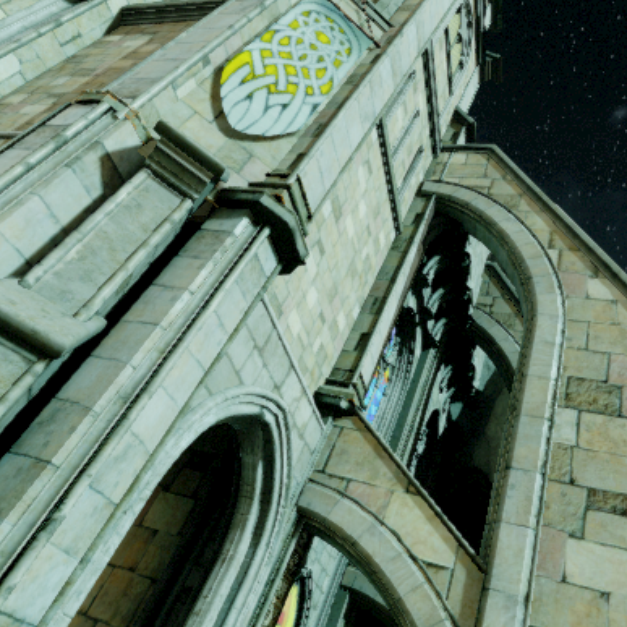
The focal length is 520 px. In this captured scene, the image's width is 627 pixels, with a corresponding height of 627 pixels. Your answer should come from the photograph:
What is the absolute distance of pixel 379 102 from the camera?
9.09 m

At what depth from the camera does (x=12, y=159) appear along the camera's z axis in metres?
5.58

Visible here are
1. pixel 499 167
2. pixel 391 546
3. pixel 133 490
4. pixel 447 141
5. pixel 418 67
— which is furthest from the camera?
pixel 447 141

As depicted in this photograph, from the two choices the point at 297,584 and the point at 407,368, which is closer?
the point at 297,584

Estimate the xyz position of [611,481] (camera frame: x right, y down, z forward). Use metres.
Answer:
(4.35, 2.47, 6.94)

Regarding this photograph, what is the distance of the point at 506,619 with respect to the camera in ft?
20.1

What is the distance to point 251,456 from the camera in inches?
295

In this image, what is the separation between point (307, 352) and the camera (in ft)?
29.1

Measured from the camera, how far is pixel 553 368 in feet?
27.8

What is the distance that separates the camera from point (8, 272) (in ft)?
17.0

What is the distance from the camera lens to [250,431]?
731 cm

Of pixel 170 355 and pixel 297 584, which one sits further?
pixel 297 584

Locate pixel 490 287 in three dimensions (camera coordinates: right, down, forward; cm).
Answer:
(572, -83, 1606)

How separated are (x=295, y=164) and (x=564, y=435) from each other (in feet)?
18.8

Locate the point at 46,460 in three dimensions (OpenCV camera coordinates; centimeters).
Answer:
(-204, 116, 437)

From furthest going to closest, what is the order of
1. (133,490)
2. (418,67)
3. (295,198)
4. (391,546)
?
(418,67)
(391,546)
(295,198)
(133,490)

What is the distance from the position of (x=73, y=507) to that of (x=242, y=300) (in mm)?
2592

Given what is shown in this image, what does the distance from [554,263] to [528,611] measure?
6797 mm

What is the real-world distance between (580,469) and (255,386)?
494 centimetres

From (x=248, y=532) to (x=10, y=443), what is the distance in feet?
11.7

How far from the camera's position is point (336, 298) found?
9.67m

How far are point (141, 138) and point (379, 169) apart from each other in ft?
18.7

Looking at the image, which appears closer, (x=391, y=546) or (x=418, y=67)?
(x=391, y=546)
